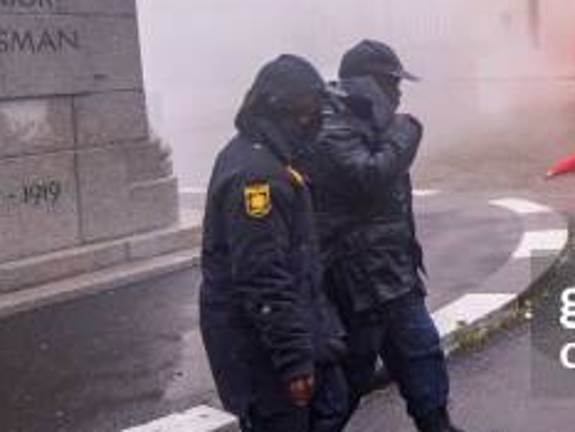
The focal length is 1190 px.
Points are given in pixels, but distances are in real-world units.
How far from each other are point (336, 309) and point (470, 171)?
29.7 feet

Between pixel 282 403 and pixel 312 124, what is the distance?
32.2 inches

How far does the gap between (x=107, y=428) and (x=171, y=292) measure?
2.53 metres

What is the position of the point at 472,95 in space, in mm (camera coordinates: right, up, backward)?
(3017, 1971, -19157)

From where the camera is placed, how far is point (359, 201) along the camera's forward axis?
404 cm

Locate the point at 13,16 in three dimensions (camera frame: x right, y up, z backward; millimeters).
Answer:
(-1720, 1265, -7657)

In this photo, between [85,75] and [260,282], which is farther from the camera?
[85,75]

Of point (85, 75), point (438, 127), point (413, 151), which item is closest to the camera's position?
point (413, 151)

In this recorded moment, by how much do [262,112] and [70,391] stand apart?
8.20 ft

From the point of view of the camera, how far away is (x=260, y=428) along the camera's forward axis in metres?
3.39

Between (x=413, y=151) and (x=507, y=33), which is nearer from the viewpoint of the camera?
(x=413, y=151)

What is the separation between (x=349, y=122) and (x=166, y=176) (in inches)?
191

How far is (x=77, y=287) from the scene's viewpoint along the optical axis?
24.6 ft

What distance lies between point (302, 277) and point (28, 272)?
14.6 ft

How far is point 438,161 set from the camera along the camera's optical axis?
1405 cm

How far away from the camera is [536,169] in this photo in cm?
1264

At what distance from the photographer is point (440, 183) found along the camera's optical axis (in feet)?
40.1

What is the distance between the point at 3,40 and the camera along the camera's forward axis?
7.60 m

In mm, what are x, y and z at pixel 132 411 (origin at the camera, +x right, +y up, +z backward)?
(-651, -822, -5137)

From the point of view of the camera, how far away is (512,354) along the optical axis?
5770 millimetres

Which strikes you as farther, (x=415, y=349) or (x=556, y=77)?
(x=556, y=77)

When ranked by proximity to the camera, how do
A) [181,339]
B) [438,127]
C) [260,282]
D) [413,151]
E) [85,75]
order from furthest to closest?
[438,127] → [85,75] → [181,339] → [413,151] → [260,282]

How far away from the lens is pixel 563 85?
717 inches
